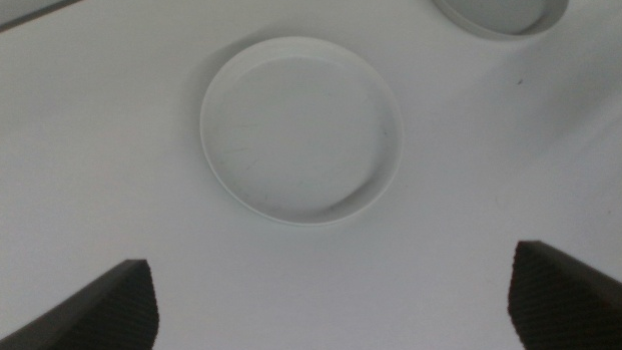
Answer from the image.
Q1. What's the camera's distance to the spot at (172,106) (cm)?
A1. Approximately 41.5 centimetres.

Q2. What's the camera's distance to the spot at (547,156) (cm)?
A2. Approximately 46.7 centimetres.

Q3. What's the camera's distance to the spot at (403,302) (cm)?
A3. Approximately 39.4 centimetres.

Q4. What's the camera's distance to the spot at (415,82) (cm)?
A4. Approximately 47.1 centimetres.

